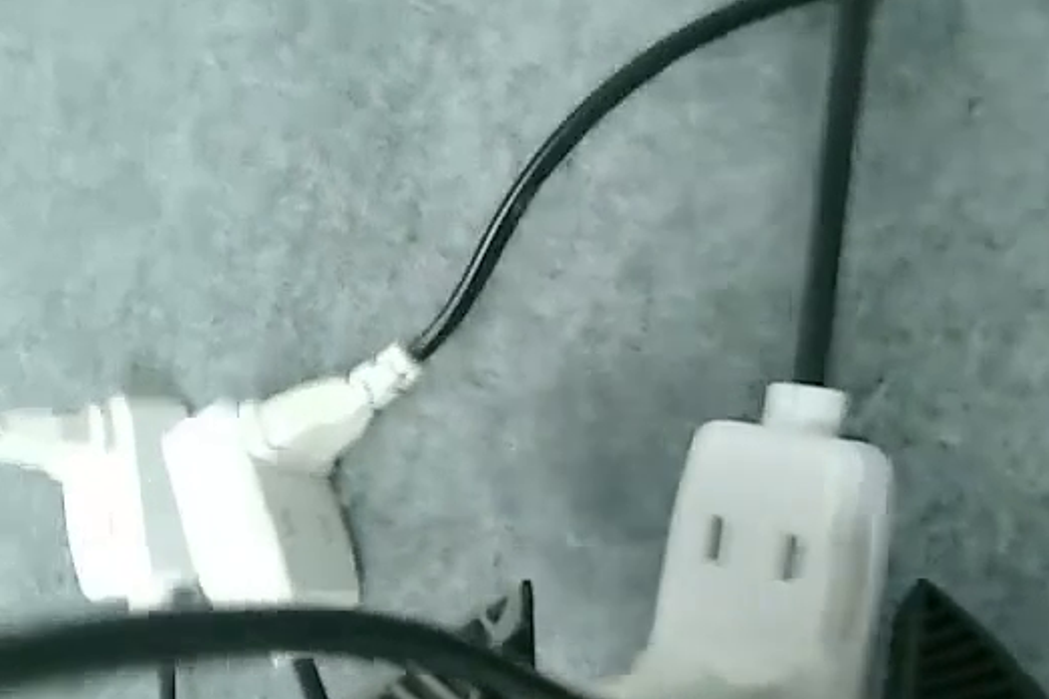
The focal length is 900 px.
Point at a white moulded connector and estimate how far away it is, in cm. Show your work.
Pixel: (754, 661)
Endpoints: (665, 551), (878, 593)
Apparent size = √((878 - 665)² + (593 - 551)²) = 217 px
Physical size ≈ 3.3 cm
Distance = focal length × physical size / apparent size = 900 × 3.3 / 217 = 13.7 cm
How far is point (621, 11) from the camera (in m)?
0.18
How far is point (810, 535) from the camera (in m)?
0.13
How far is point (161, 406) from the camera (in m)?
0.24
